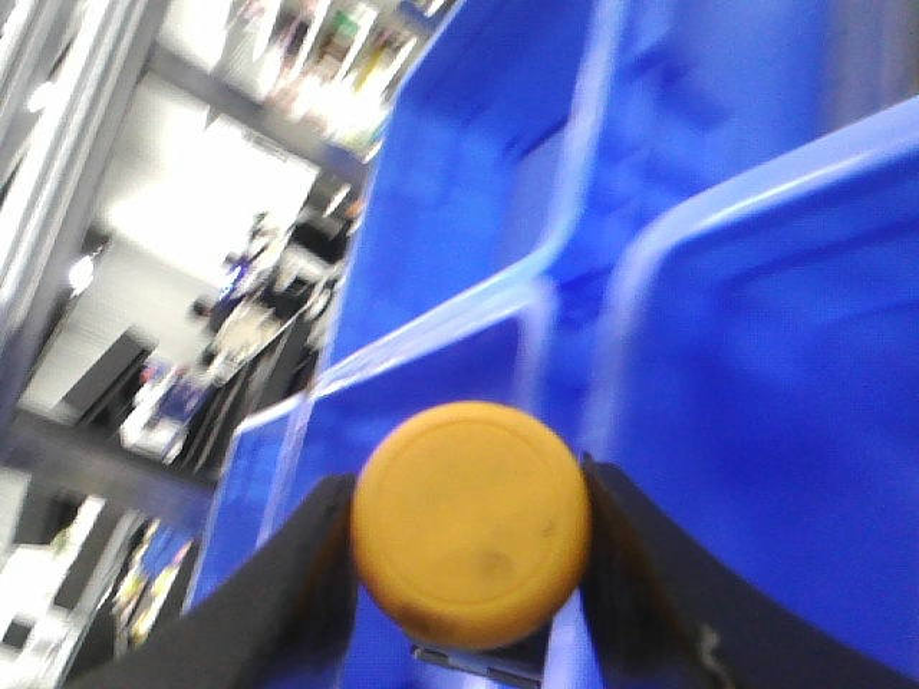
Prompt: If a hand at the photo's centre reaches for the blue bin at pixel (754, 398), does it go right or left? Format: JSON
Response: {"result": "right"}

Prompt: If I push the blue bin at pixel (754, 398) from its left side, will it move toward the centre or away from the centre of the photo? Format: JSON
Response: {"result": "away from the centre"}

